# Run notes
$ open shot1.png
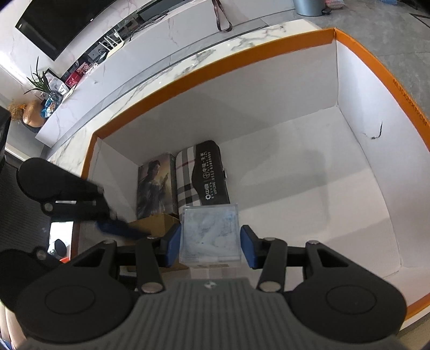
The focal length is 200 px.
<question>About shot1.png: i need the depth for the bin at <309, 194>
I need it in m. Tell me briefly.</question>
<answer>Roughly 0.194 metres from the viewpoint.</answer>
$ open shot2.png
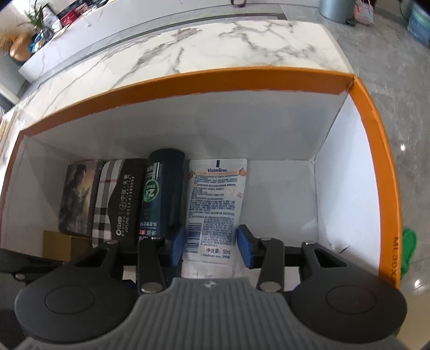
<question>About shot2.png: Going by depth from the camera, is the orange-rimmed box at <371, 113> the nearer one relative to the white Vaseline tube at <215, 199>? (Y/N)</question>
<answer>Y</answer>
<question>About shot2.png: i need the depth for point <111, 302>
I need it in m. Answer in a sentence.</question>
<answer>It's 0.044 metres away.</answer>
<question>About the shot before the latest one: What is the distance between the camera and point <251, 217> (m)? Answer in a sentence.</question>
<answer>The depth is 0.212 metres.</answer>
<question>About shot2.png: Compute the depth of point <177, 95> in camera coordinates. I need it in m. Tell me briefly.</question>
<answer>Maybe 0.113 metres.</answer>
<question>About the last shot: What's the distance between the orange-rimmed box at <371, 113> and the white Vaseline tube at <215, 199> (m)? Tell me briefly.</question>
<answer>About 0.138 metres, straight-line.</answer>
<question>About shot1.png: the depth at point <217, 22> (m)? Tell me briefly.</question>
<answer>Somewhere near 1.208 metres.</answer>
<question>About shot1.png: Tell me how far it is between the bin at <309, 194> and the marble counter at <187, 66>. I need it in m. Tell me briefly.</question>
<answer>About 0.380 metres, straight-line.</answer>
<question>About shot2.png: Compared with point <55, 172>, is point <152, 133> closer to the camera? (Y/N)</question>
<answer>Y</answer>
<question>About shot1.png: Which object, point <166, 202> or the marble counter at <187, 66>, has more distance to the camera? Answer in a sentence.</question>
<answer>That would be the marble counter at <187, 66>.</answer>
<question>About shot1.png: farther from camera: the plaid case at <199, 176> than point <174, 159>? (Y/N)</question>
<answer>N</answer>
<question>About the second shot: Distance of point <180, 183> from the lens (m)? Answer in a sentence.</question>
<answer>Its depth is about 0.177 metres.</answer>
